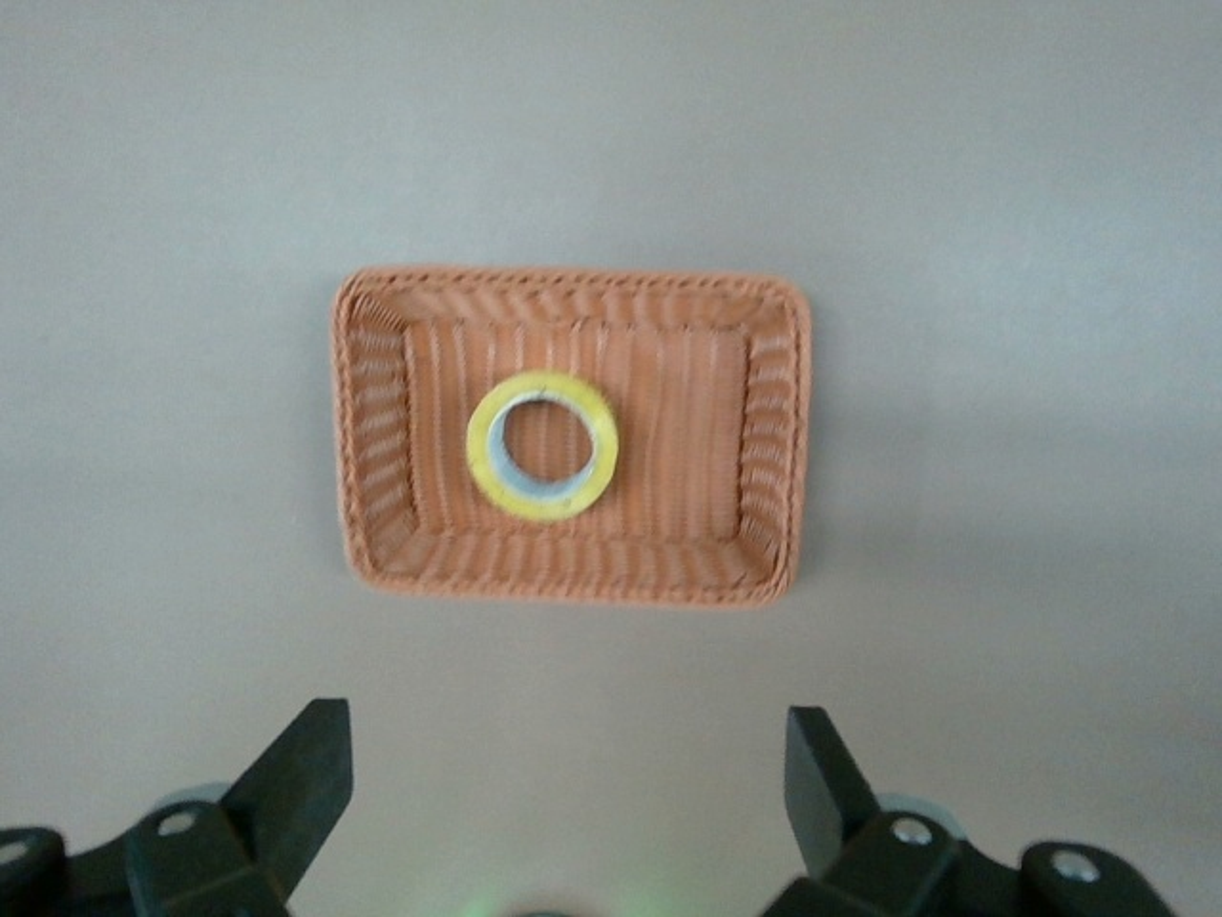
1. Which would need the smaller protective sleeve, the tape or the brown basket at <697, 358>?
The tape
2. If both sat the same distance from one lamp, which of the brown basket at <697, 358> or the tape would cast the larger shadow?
The brown basket
